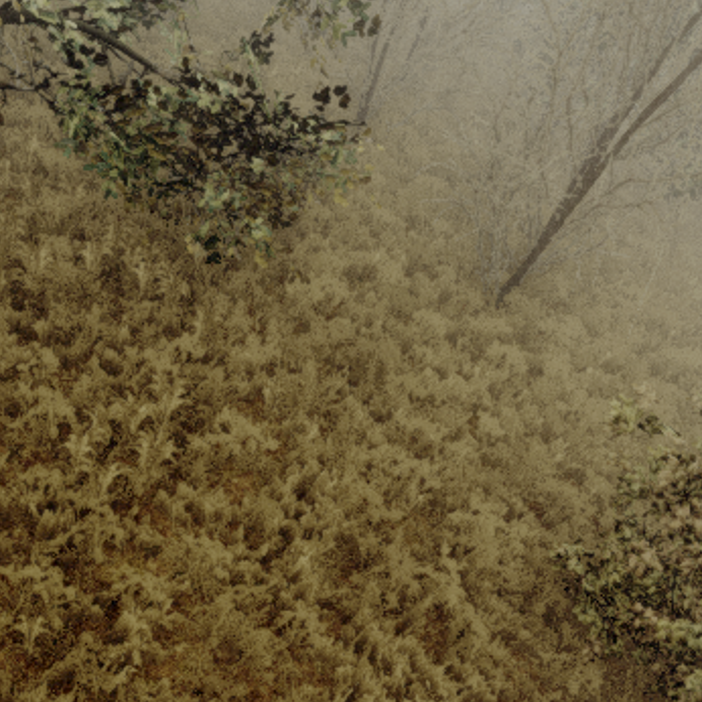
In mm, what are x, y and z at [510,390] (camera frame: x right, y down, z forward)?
(2102, 523, 8750)

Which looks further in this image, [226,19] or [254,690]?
[226,19]

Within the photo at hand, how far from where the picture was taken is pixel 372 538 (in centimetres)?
572

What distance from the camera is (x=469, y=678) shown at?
545 cm

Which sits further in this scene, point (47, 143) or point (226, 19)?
point (226, 19)

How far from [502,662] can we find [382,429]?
8.63 feet

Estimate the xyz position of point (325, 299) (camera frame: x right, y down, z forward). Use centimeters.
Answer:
(-35, -70, 870)

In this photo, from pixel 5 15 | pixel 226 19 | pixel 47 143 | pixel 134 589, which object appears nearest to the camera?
pixel 134 589

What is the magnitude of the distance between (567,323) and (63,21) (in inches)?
316

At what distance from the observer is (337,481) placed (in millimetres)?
6428

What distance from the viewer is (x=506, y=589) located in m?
6.38

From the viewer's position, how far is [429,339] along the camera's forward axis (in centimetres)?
925

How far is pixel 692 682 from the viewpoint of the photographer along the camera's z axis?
4.83 metres

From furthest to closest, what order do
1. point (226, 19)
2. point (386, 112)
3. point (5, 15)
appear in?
point (226, 19), point (386, 112), point (5, 15)

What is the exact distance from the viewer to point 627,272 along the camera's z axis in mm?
12901

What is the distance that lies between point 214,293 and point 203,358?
1.08m

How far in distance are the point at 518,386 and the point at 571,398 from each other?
842 mm

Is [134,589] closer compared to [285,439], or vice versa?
[134,589]

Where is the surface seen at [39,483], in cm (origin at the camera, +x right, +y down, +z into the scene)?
(-258, 110, 526)

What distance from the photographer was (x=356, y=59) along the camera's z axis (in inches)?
720

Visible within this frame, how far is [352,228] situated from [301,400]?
13.3ft

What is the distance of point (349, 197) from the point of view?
441 inches

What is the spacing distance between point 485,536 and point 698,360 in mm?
6249
